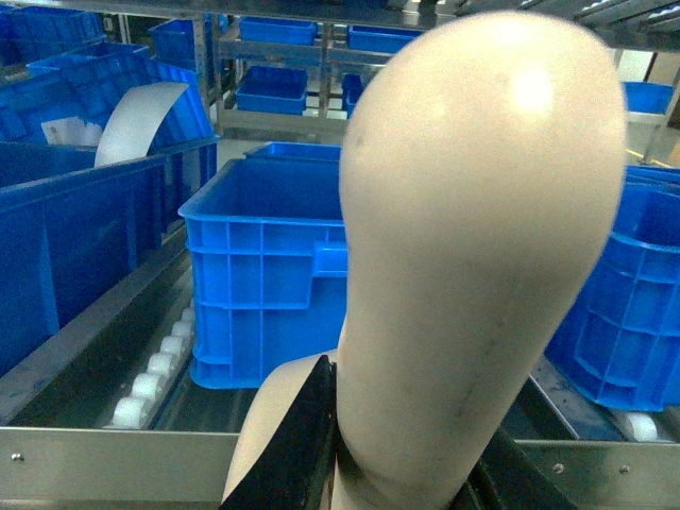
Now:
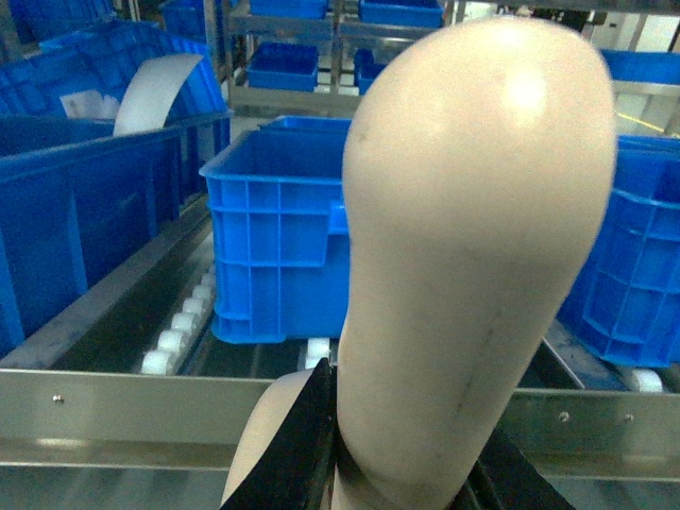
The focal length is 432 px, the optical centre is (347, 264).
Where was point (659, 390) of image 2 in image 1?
[653, 435]
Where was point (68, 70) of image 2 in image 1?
[50, 97]
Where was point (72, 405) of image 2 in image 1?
[33, 463]
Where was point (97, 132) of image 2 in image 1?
[78, 159]
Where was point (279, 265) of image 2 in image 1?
[262, 307]
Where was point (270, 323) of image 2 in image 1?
[251, 367]
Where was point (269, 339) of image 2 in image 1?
[250, 384]
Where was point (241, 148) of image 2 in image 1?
[225, 180]
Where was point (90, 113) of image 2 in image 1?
[72, 139]
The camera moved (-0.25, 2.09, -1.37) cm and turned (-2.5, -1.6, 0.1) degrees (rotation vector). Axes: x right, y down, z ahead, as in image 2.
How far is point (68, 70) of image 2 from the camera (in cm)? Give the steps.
Same point in image 1: (50, 97)
Lens distortion: small
Corrected for the turn = (50, 97) rotated by (2.5, 1.6, -0.1) degrees = (62, 79)
Shift in y = 79 - 70 = 9 px, too small to triangulate
Depth by eye ≈ 72.9 cm
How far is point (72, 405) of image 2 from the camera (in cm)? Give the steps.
Same point in image 1: (33, 463)
Lens distortion: small
Corrected for the turn = (33, 463) rotated by (2.5, 1.6, -0.1) degrees = (57, 438)
Shift in y = 438 - 405 = 33 px
Pixels from centre = 438 - 264 = 174 px
Depth = (focal length × move down - pixels from centre × move ahead) / shift = (432 × 2.09 - 174 × (-1.37)) / 33 = (902.88 - (-238.38)) / 33 = 1141.26 / 33 = 34.6 cm
